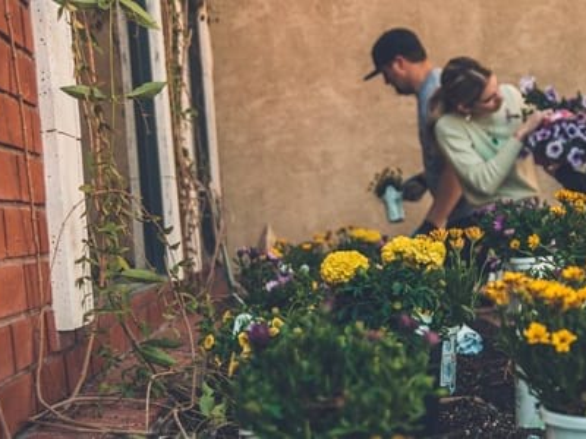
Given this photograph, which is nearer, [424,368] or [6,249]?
[424,368]

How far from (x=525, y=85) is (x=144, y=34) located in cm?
185

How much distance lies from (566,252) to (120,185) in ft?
4.70

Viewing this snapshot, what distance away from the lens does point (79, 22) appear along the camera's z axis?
114 inches

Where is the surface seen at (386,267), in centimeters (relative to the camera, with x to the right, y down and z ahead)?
(26, 13, 245)

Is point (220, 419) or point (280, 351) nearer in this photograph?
point (280, 351)

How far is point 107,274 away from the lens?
2603mm

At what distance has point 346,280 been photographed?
2406 mm

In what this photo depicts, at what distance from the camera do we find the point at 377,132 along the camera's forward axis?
6477 mm

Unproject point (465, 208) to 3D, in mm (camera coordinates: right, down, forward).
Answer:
(877, -56, 4453)

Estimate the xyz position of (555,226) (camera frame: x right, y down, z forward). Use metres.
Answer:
(0.86, 0.02, 2.85)

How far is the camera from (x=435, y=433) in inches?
88.9

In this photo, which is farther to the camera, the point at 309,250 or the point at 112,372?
the point at 309,250

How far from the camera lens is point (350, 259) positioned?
2413 mm

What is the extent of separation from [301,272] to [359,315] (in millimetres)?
997

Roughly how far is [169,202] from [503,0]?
11.3 feet

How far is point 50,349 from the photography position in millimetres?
2466

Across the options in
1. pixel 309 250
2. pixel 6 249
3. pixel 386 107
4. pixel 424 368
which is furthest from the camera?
pixel 386 107

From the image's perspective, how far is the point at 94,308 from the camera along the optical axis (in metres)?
2.76

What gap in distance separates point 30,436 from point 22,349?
0.72 ft

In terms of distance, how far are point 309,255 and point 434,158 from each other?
2.87 ft

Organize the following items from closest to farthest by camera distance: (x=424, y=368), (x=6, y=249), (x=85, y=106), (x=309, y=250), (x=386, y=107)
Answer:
1. (x=424, y=368)
2. (x=6, y=249)
3. (x=85, y=106)
4. (x=309, y=250)
5. (x=386, y=107)

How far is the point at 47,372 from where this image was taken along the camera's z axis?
241 centimetres
